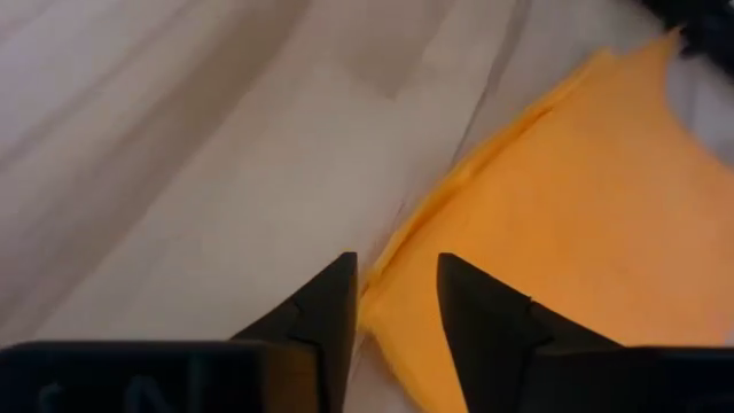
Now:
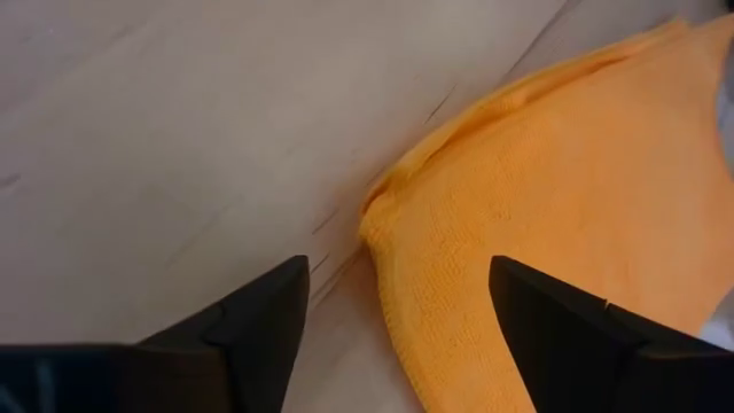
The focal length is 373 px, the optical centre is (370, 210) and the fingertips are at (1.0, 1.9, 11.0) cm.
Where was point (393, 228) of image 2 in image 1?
[381, 312]
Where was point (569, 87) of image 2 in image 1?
[512, 147]
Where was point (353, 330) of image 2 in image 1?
[382, 396]
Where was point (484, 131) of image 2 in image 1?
[442, 211]
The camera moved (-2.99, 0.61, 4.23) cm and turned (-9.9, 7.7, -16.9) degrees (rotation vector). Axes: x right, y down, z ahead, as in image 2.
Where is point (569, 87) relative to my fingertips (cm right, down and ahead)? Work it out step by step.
Same point in image 1: (512, 147)
Lens distortion: small
Without the rotation = (512, 147) rotated by (9.9, -7.7, 16.9) degrees = (483, 121)
Disparity in x = 483 - 569 = -86 px
Pixels from centre = 483 - 370 = 113 px
Depth = (focal length * move right - pixels from centre * move ahead) / disparity = (373 * (-2.99) - 113 * 4.23) / (-86) = (-1115.27 - 477.99) / (-86) = -1593.26 / (-86) = 18.5 cm
Right of the camera: about 10.0 cm
Down from the camera: about -6.2 cm
From the fingertips = (right, down, depth) - fingertips = (10.0, -6.2, 18.5) - (1.0, 1.9, 11.0) = (9.0, -8.1, 7.5) cm
Between the fingers? no
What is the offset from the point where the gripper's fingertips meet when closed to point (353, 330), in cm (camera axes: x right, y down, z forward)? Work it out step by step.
Same point in image 1: (382, 396)
Lens distortion: small
Without the rotation = (382, 396) rotated by (9.9, -7.7, 16.9) degrees = (290, 313)
Disparity in x = 290 - 353 = -63 px
Pixels from centre = 290 - 370 = -80 px
Depth = (focal length * move right - pixels from centre * move ahead) / disparity = (373 * (-2.99) - (-80) * 4.23) / (-63) = (-1115.27 - (-338.4)) / (-63) = -776.87 / (-63) = 12.3 cm
Right of the camera = (x - centre x) * depth / focal length = (353 - 370) * 12.3 / 373 = -0.6 cm
Down from the camera = (y - centre y) * depth / focal length = (330 - 210) * 12.3 / 373 = 4.0 cm
From the fingertips = (right, down, depth) - fingertips = (-0.6, 4.0, 12.3) - (1.0, 1.9, 11.0) = (-1.6, 2.1, 1.3) cm
Between the fingers? no
